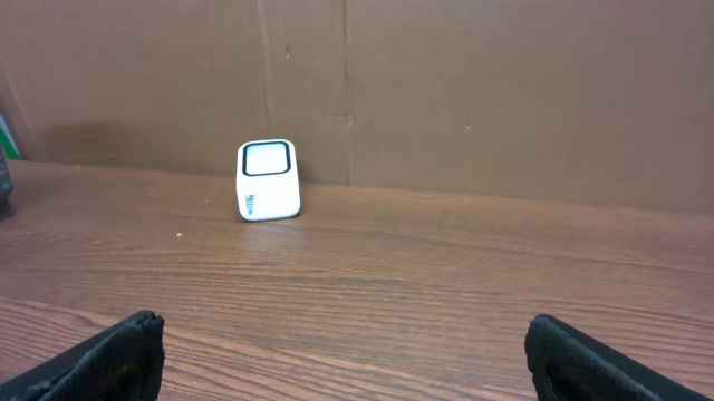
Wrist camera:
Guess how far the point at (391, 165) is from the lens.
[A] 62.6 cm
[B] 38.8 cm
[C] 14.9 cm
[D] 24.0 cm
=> [A]
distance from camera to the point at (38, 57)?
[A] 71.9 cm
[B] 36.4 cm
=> [A]
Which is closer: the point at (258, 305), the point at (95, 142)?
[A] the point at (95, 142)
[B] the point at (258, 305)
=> [B]
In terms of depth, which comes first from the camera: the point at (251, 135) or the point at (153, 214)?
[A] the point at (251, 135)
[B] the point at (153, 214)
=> [B]
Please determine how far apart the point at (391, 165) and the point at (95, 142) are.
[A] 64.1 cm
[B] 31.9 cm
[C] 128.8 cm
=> [A]
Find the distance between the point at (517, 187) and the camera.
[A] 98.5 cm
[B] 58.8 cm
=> [B]
